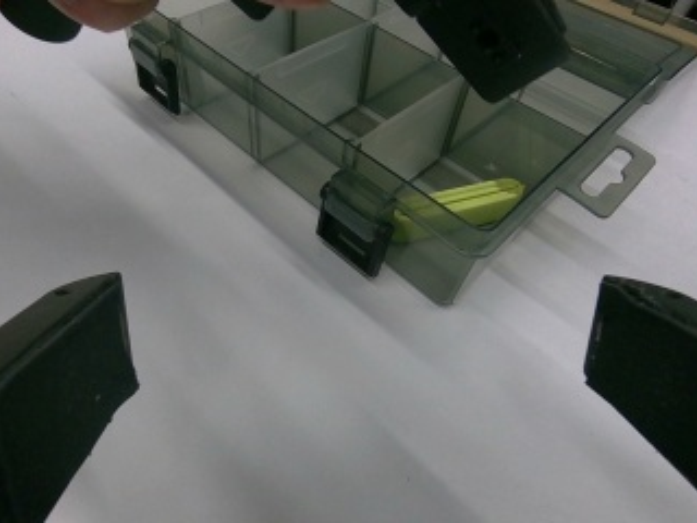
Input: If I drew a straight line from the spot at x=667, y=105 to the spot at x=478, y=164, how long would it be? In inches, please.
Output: roughly 5.2 inches
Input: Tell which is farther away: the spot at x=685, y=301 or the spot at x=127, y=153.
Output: the spot at x=127, y=153
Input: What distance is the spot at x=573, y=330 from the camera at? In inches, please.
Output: roughly 6.5 inches
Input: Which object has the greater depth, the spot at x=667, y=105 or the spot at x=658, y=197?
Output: the spot at x=667, y=105
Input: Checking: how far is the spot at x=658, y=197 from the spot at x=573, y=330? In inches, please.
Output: roughly 3.5 inches
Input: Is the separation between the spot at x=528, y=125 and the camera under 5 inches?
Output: no
